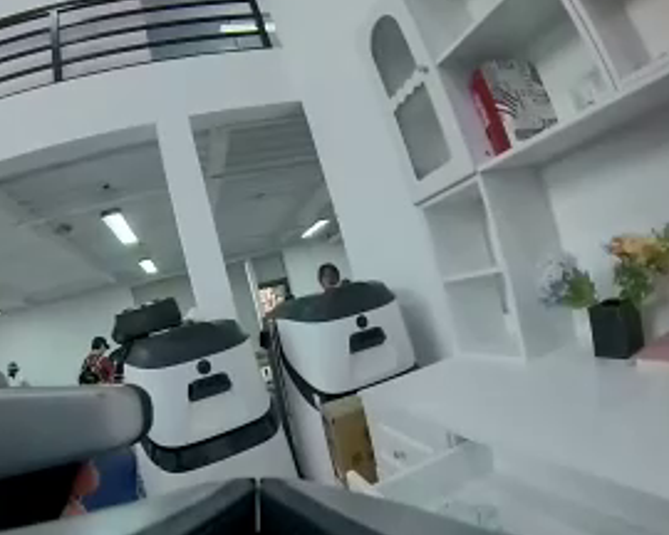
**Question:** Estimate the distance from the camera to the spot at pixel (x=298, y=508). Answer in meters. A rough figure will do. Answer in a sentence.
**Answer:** The z-distance from the camera to the spot at pixel (x=298, y=508) is 0.1 m.

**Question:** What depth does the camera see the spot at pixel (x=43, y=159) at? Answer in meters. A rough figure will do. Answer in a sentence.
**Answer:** The image puts the spot at pixel (x=43, y=159) at a depth of 1.9 m.

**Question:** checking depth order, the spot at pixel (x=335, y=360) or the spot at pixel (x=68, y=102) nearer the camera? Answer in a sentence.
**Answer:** In the comparison between the spot at pixel (x=335, y=360) and the spot at pixel (x=68, y=102), the closer to the camera is the spot at pixel (x=335, y=360).

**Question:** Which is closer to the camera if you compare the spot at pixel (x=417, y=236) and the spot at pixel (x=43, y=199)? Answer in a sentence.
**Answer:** Of the spot at pixel (x=417, y=236) and the spot at pixel (x=43, y=199), the camera is closer to the spot at pixel (x=417, y=236).

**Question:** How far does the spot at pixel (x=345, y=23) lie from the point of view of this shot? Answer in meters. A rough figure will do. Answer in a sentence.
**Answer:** Measured from the camera, the spot at pixel (x=345, y=23) is 1.7 m away.

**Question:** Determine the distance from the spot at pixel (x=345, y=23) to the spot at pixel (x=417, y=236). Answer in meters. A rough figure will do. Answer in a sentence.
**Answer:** The spot at pixel (x=345, y=23) and the spot at pixel (x=417, y=236) are 1.1 m apart.

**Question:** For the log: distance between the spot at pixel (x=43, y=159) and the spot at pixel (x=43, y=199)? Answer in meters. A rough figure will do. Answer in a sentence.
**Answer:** Going straight from the spot at pixel (x=43, y=159) to the spot at pixel (x=43, y=199) covers 1.0 m.

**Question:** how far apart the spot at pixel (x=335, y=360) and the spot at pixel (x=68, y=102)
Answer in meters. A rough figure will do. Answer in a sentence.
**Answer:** The 3D distance between the spot at pixel (x=335, y=360) and the spot at pixel (x=68, y=102) comes to 2.2 m.

